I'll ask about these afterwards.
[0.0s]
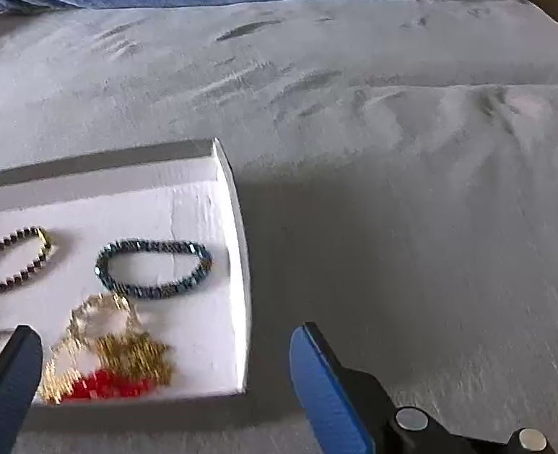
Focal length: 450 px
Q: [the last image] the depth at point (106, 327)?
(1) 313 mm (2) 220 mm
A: (2)
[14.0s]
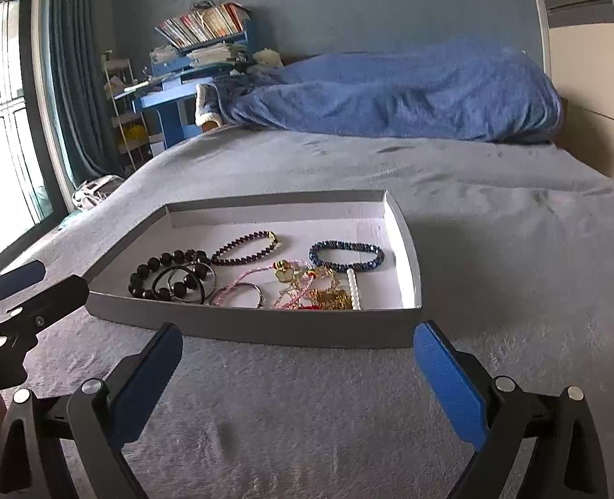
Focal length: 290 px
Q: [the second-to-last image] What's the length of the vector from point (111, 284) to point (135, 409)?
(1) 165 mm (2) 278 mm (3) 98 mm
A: (3)
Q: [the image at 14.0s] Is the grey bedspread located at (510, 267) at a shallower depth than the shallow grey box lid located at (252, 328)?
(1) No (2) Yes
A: (1)
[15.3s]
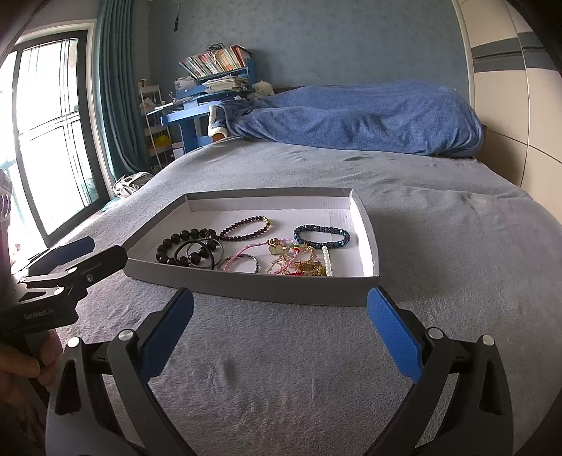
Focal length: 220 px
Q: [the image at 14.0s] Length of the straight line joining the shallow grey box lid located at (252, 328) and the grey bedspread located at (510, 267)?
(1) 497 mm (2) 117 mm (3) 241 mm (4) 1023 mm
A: (3)
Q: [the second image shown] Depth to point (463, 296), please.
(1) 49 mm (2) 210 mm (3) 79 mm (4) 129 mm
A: (2)
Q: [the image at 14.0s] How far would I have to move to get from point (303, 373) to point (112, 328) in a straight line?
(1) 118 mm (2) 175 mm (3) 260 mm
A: (2)
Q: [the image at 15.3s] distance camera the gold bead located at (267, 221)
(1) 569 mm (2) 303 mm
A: (2)
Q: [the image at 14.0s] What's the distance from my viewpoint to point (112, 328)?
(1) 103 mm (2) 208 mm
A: (2)
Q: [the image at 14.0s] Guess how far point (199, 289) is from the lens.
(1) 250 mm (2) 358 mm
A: (1)
